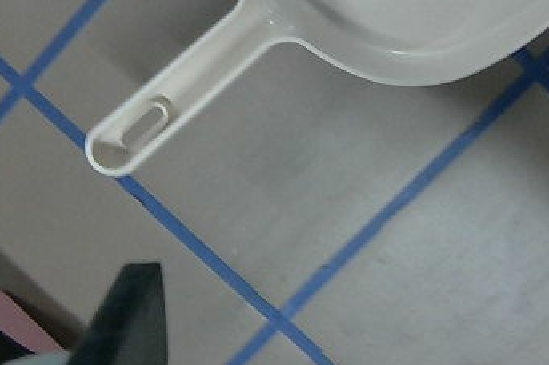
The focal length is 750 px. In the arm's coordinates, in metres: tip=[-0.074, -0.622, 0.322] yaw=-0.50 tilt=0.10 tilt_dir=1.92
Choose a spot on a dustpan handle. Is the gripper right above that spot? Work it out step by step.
Dustpan handle: at (127, 136)
Where the gripper would land: (404, 82)
Offset right in the picture ≈ -0.149 m
Offset up in the picture ≈ -0.021 m
Picture right, in the arm's axes = (cos(yaw), sin(yaw)) = (cos(-0.50), sin(-0.50)) = (0.878, -0.479)
Picture up, in the arm's axes = (-sin(yaw), cos(yaw)) = (0.479, 0.878)
Move = offset right * picture right + offset up * picture up = -0.149 * (0.878, -0.479) + (-0.021) * (0.479, 0.878) = (-0.141, 0.053) m
Target = tip + move = (-0.074, -0.622) + (-0.141, 0.053) = (-0.215, -0.569) m
Length of the move = sqrt((-0.141)^2 + 0.053^2) = 0.151 m
Lined up (within 0.02 m)? 0.151 >= 0.02, so no
